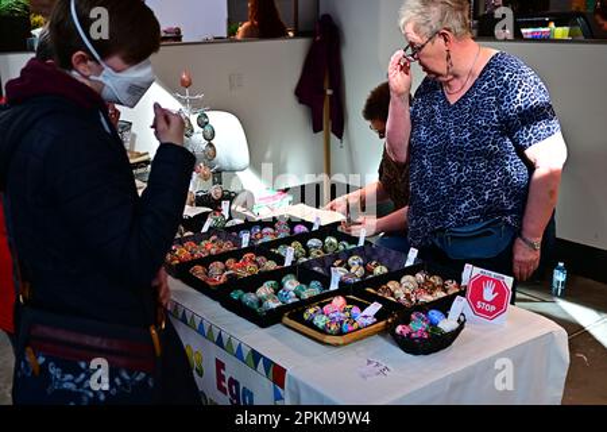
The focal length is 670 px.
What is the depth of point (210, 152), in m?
2.602
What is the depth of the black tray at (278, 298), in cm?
164.0
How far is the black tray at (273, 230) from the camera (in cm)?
222.1
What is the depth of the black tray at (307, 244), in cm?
206.8
